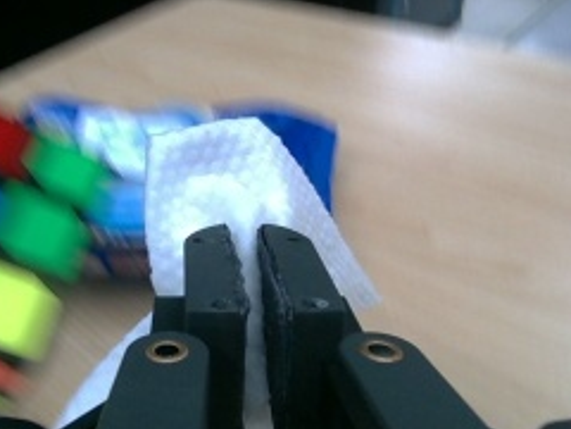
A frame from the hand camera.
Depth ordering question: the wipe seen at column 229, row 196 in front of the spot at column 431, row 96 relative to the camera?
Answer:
Yes.
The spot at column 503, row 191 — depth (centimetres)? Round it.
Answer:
32 centimetres.
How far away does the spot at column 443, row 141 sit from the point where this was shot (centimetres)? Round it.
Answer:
36 centimetres.
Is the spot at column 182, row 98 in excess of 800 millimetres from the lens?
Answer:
No.
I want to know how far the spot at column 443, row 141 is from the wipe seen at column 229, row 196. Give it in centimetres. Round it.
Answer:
28 centimetres.
